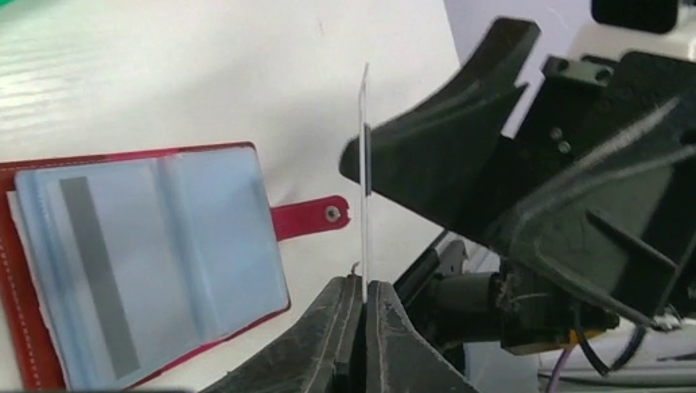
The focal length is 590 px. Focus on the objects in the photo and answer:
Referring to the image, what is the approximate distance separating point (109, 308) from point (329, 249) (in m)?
0.18

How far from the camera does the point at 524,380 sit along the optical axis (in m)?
0.68

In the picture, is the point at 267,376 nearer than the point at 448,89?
Yes

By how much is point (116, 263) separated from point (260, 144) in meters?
0.13

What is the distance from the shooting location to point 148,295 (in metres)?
0.27

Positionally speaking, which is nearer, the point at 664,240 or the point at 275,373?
the point at 275,373

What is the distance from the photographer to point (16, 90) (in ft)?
0.79

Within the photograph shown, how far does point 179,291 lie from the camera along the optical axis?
0.28m

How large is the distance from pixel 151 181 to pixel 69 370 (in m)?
0.09

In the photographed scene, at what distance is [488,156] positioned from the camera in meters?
0.26

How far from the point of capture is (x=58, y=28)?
263 millimetres

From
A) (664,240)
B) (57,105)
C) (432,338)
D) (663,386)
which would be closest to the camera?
(664,240)

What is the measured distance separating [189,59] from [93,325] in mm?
153

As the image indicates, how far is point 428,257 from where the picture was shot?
0.53m

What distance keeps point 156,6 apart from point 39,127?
0.328ft

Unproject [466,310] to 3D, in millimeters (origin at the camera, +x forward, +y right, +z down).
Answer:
(484, 100, 96)

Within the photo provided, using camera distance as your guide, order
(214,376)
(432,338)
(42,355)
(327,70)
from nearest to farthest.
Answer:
(42,355) → (214,376) → (327,70) → (432,338)

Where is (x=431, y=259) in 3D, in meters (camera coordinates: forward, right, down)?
(0.527, 0.076, 0.057)

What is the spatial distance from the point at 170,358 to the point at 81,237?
69 millimetres

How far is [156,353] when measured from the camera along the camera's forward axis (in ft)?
0.87

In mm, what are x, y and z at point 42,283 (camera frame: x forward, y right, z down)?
(228, -116, 33)

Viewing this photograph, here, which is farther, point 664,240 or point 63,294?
point 63,294

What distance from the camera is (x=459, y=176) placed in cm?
24.6
